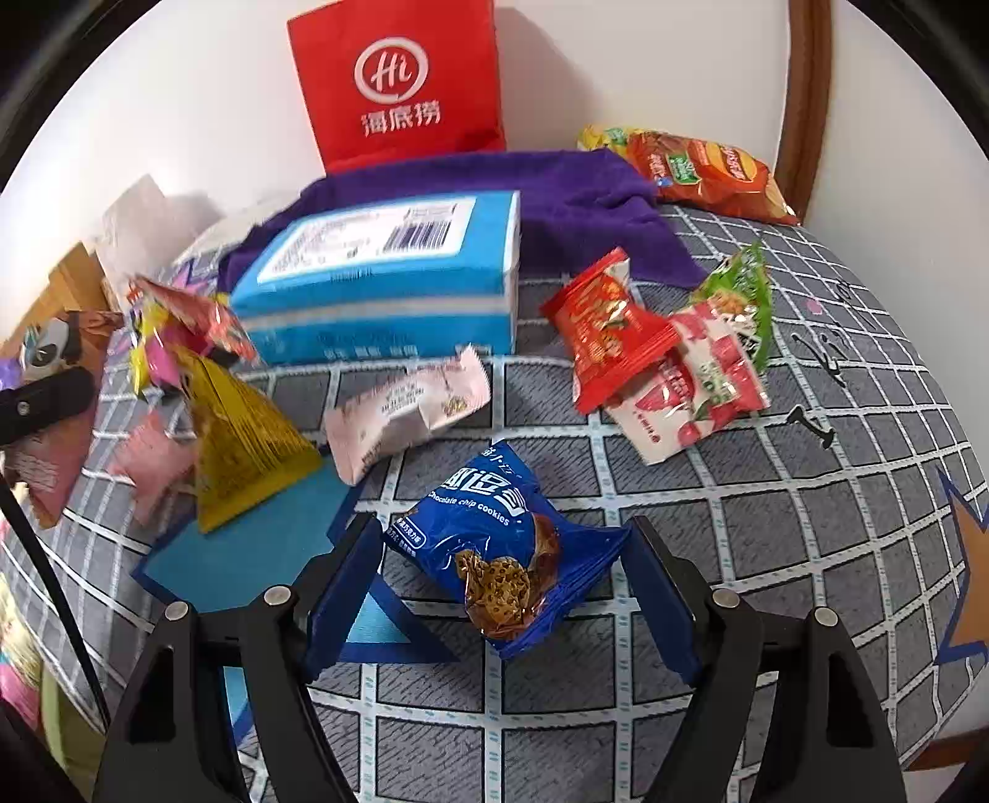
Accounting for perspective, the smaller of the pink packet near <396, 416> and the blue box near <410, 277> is the pink packet.
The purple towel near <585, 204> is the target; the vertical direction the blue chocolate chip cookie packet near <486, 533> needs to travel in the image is up.
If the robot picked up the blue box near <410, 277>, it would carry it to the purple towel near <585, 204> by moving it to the right in the frame.
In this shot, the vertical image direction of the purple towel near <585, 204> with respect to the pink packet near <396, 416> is up.
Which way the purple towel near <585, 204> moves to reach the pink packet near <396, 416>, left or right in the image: left.
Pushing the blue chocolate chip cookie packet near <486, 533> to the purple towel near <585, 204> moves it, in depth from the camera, farther
